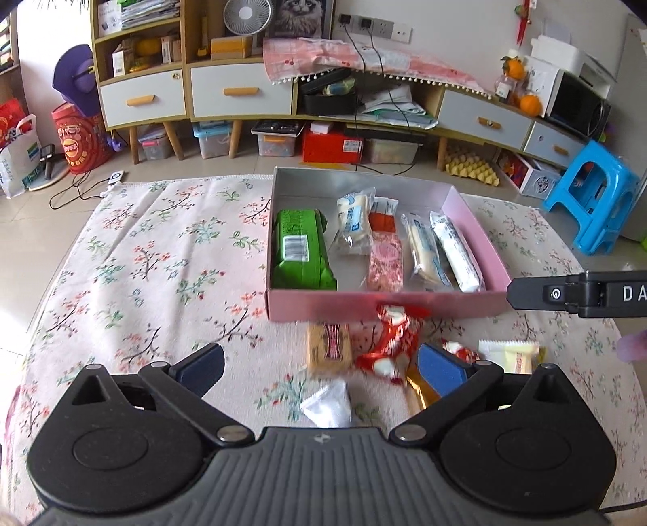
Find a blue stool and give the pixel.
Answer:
(595, 194)

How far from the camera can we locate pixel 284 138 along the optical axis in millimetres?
1029

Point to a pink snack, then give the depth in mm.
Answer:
(386, 263), 282 mm

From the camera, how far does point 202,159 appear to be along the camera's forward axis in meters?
1.059

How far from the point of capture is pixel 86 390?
6.6cm

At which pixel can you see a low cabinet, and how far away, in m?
[243,93], 0.859 m

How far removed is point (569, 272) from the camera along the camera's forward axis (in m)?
0.357

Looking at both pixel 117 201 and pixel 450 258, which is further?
pixel 117 201

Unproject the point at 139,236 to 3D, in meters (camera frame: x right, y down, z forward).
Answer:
(-0.218, -0.047, 0.314)

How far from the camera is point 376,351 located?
22.9 centimetres

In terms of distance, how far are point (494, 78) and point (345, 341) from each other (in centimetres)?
133.0

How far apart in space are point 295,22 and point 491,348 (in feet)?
4.038

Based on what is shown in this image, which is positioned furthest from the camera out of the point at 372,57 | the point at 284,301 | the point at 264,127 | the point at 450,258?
the point at 264,127

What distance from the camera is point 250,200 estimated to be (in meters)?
0.371

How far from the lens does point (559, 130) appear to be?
917mm

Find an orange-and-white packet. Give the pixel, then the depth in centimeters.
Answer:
[382,217], 34.6 centimeters

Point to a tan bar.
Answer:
(328, 347)

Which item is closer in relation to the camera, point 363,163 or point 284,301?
point 284,301

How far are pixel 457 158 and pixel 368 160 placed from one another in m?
0.436

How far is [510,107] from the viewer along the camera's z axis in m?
0.883

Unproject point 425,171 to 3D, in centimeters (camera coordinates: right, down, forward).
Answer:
(42.6, -42.4, 112.5)

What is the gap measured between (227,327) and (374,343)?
0.129 metres

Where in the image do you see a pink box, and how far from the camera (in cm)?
(330, 307), 24.4 cm
